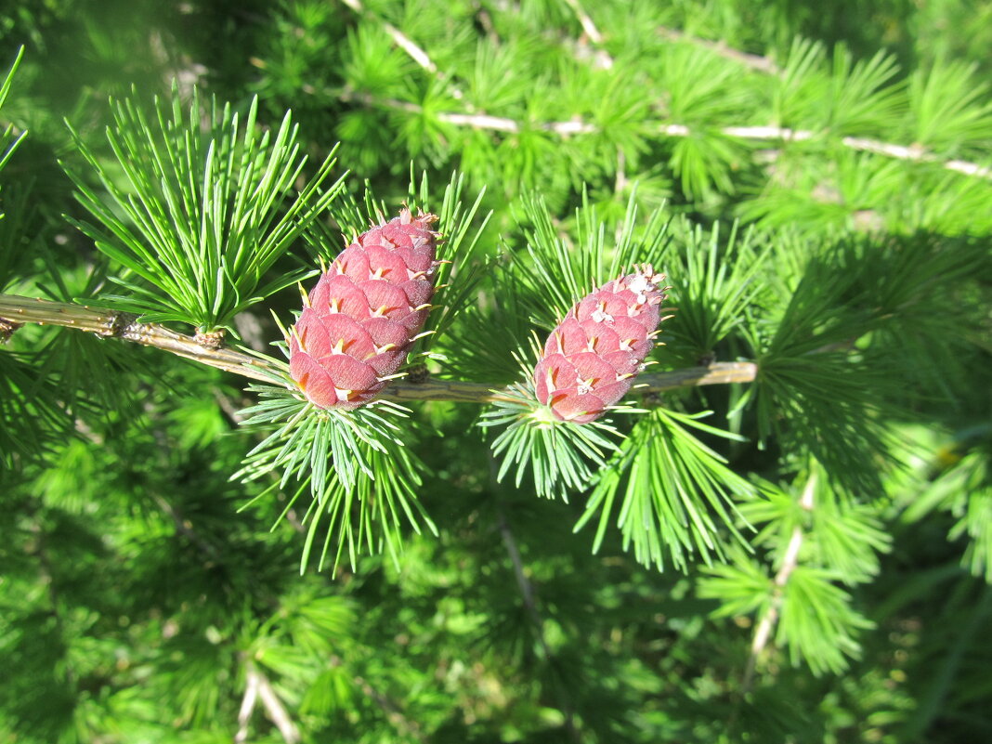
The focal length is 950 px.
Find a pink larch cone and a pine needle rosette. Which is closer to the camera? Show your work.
Pink larch cone: pixel (365, 312), depth ≈ 12.9 cm
Pine needle rosette: pixel (199, 209), depth ≈ 15.2 cm
Depths: 12.9 < 15.2
Closer to the camera: pink larch cone
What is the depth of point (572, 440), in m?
0.15
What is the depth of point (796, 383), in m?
0.18
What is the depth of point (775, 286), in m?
0.21
